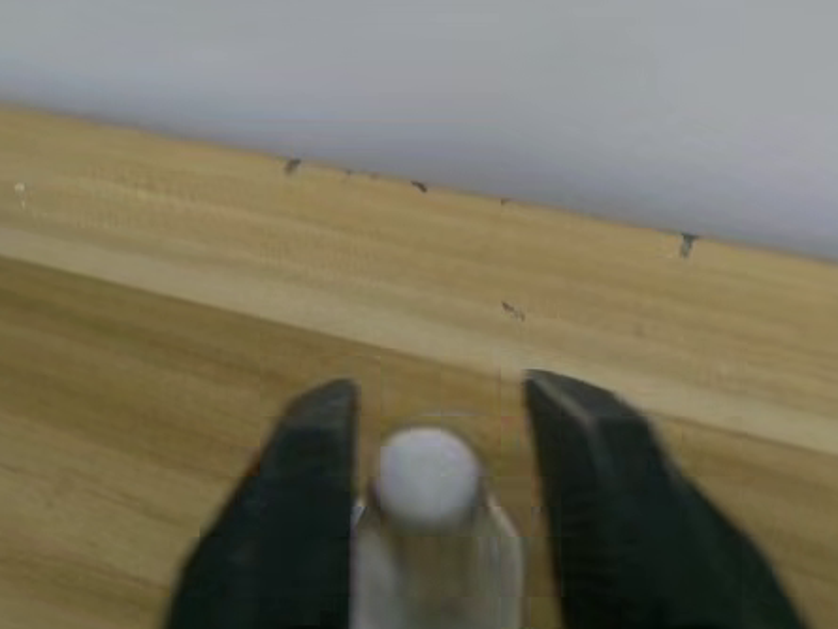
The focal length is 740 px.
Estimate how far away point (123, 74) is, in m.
0.211
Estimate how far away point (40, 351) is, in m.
0.148
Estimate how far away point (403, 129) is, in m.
0.192
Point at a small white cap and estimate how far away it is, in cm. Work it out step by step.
Location: (430, 477)
Opposite edges: (375, 478), (481, 478)
Apparent size = 481 - 375 = 106 px
Real size ≈ 1.3 cm
Distance from the camera = focal length · real size / apparent size = 740 · 1.3 / 106 = 9.1 cm
